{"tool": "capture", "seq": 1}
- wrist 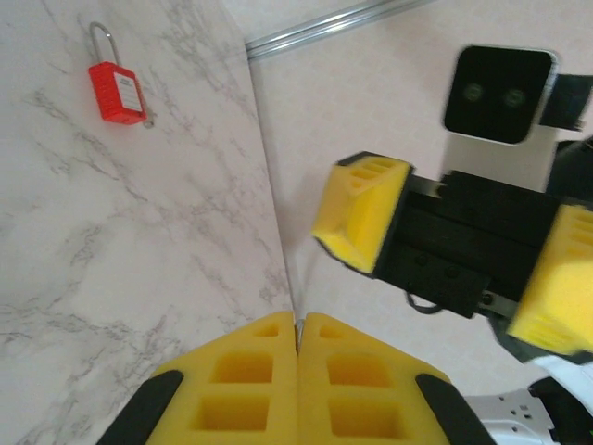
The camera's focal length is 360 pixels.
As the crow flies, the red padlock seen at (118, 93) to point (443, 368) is 71.6 centimetres.
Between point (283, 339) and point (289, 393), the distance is 1.8 centimetres.
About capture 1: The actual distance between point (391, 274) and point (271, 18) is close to 80.4 centimetres.
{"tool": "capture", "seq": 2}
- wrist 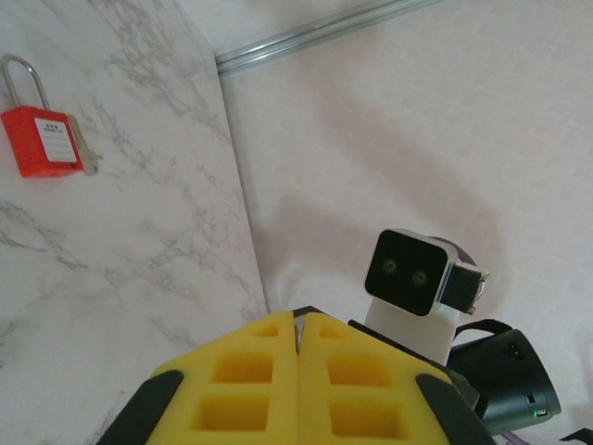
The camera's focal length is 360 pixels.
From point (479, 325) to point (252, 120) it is 67.2 centimetres.
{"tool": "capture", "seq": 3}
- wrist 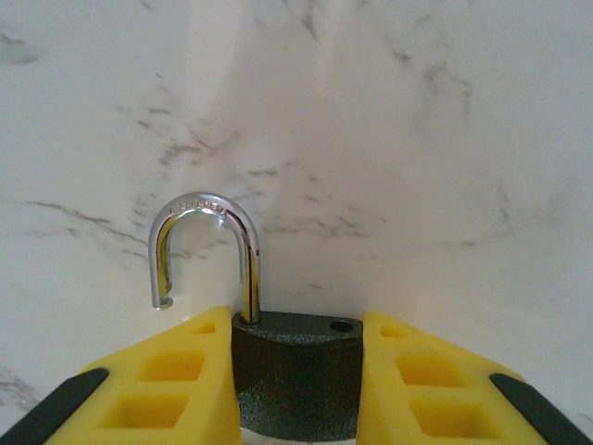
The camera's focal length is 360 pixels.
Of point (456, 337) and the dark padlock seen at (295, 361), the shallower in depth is the dark padlock seen at (295, 361).
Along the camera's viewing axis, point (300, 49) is 8.0 centimetres out.
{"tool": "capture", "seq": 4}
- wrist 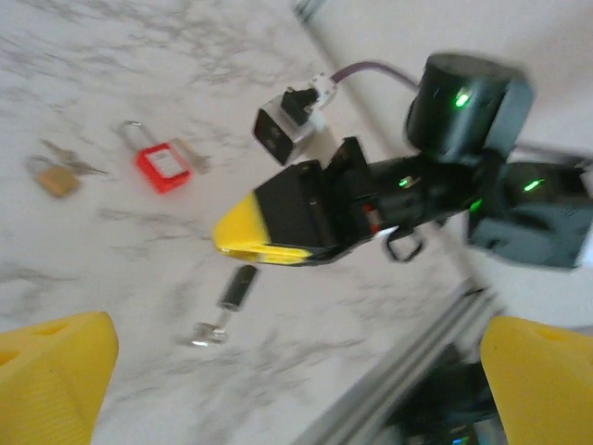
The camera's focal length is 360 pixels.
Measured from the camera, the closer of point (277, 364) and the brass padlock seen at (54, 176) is the brass padlock seen at (54, 176).
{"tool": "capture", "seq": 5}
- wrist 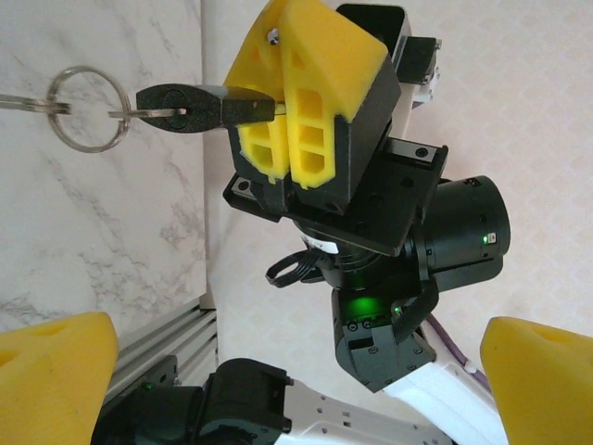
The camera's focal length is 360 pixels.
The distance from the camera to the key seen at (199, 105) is 9.6 centimetres.
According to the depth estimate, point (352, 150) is 12.6 centimetres from the camera.
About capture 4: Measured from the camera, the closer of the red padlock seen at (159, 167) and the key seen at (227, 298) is the key.
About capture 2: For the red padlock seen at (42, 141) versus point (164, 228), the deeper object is point (164, 228).
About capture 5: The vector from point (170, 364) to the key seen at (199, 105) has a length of 41.8 centimetres.
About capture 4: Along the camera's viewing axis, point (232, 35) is 60.8 centimetres out.
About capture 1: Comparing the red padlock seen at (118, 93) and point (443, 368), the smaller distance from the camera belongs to the red padlock seen at (118, 93).
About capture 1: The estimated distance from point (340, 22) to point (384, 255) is 81.0 centimetres.
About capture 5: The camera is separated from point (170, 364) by 43.8 centimetres.
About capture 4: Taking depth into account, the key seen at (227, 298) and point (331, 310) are 23.2 centimetres apart.
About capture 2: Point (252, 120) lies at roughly 82.2 centimetres from the camera.
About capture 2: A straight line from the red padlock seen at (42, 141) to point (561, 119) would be 83.1 centimetres long.
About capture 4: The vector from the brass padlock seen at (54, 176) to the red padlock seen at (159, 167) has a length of 9.2 centimetres.
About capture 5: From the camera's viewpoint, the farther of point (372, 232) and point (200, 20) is point (200, 20).
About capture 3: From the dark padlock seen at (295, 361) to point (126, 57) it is 7.6 centimetres.
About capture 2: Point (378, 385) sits 7.0 centimetres from the camera.
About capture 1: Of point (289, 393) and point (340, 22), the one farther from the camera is point (340, 22).
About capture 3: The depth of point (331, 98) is 8.3 centimetres.
